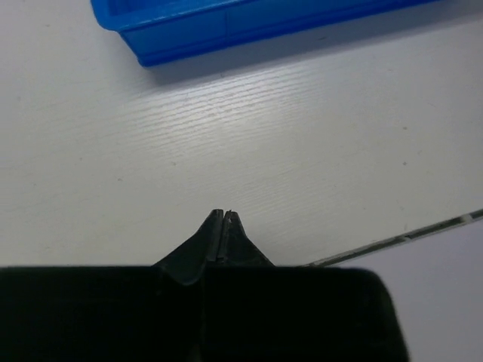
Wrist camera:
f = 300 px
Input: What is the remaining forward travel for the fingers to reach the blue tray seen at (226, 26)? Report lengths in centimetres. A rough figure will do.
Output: ~17 cm
